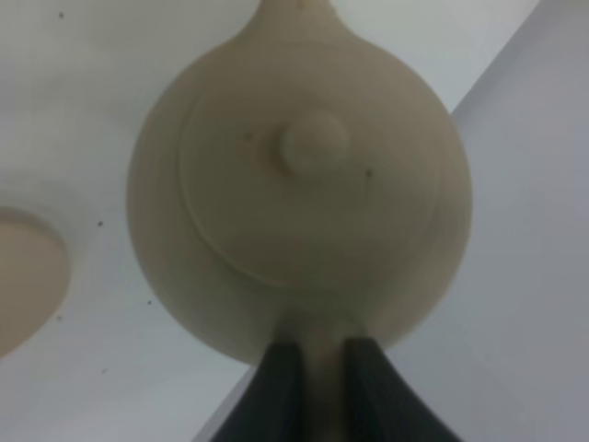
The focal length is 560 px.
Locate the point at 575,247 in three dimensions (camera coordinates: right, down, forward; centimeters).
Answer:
(23.1, 2.1, 47.0)

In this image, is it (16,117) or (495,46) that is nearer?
(16,117)

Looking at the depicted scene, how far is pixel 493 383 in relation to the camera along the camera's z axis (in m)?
0.494

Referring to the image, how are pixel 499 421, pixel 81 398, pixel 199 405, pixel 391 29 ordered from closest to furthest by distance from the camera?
pixel 391 29, pixel 81 398, pixel 499 421, pixel 199 405

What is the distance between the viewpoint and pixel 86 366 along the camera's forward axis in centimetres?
39.0

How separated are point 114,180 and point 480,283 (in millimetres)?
346

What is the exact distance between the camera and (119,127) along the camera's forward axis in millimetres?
262

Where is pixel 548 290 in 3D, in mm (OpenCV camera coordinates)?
(212, 58, 477)

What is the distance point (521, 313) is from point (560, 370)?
0.054 metres

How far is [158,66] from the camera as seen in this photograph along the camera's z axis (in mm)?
251

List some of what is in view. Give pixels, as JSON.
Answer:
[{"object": "brown teapot", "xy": [304, 193]}]

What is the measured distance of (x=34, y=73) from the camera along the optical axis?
21.7 centimetres

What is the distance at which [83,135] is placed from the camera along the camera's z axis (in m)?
0.252

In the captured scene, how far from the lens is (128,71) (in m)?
0.244

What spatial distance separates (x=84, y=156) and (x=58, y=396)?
21.3 cm

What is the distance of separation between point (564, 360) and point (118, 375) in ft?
1.177

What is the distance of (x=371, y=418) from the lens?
0.086 m

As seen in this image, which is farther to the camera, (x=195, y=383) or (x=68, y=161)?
(x=195, y=383)
